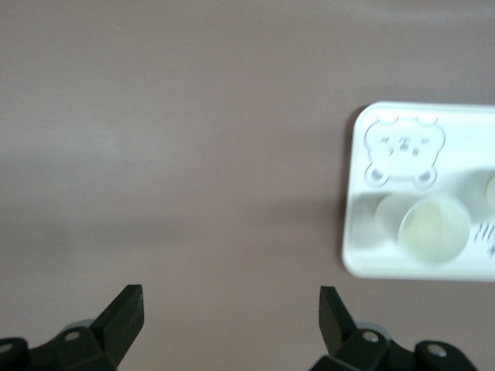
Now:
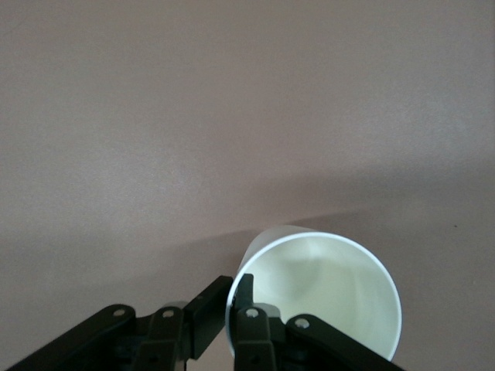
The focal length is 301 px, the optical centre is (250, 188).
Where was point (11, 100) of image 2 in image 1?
[13, 171]
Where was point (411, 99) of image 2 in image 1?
[269, 196]
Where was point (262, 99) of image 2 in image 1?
[174, 187]
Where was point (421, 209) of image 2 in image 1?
[268, 263]
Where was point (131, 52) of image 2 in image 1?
[91, 149]
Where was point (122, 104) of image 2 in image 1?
[85, 181]
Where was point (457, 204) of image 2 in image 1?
[290, 262]
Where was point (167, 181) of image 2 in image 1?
[112, 231]
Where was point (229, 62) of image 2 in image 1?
[154, 161]
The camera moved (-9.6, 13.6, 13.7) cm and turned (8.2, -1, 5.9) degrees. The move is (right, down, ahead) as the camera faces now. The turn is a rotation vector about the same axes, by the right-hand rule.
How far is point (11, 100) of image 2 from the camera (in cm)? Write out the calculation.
Match in image 1: (13, 171)
Lens distortion: small
With the camera's turn undone = (13, 171) rotated by (-8.2, 1, -5.9) degrees = (21, 238)
Disparity in y = 238 − 100 = 138 px
Pixels from centre = 238 − 188 = 50 px
Depth = (focal length × move down − pixels from centre × move ahead) ÷ disparity = (301 × 13.6 − 50 × 13.7) ÷ 138 = (4093.6 − 685) ÷ 138 = 3408.6 ÷ 138 = 24.7 cm
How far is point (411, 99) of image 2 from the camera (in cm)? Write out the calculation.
Match in image 1: (269, 196)
Lens distortion: small
With the camera's turn undone = (269, 196) rotated by (-8.2, 1, -5.9) degrees = (278, 237)
Disparity in y = 237 − 99 = 138 px
Pixels from centre = 237 − 188 = 49 px
Depth = (focal length × move down − pixels from centre × move ahead) ÷ disparity = (301 × 13.6 − 49 × 13.7) ÷ 138 = (4093.6 − 671.3) ÷ 138 = 3422.3 ÷ 138 = 24.8 cm
